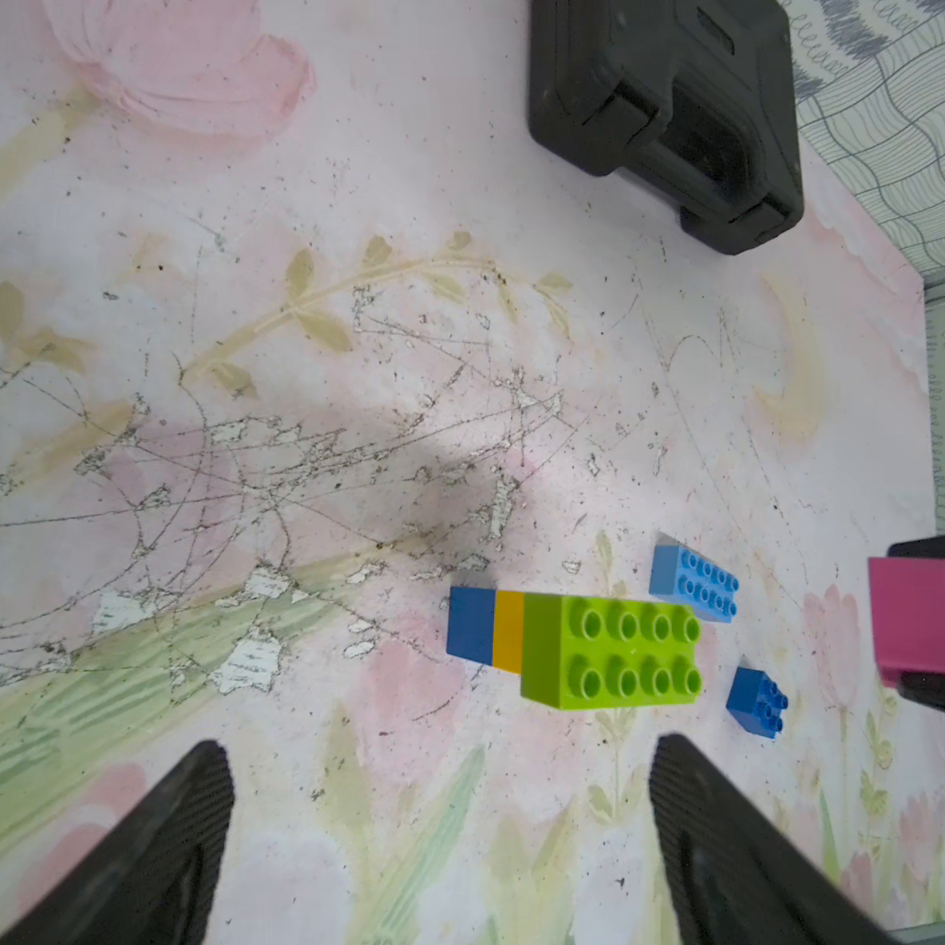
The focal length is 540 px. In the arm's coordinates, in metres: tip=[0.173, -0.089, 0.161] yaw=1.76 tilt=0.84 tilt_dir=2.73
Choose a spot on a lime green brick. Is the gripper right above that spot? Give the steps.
Lime green brick: at (609, 653)
Spot straight below the gripper: (245, 662)
Error right in the image ≈ 0.085 m
Error up in the image ≈ 0.010 m
Image right, in the arm's axes = (cos(yaw), sin(yaw)) = (cos(1.76), sin(1.76)) = (-0.188, 0.982)
Image up, in the arm's axes = (-sin(yaw), cos(yaw)) = (-0.982, -0.188)
Move = error right × image right + error up × image up = 0.085 × (-0.188, 0.982) + 0.010 × (-0.982, -0.188) = (-0.026, 0.082) m
Target = tip + move = (0.173, -0.089) + (-0.026, 0.082) = (0.147, -0.007) m
Distance to move = √((-0.026)² + 0.082²) = 0.086 m
Lined up (within 0.02 m)? 0.086 ≥ 0.02, so no
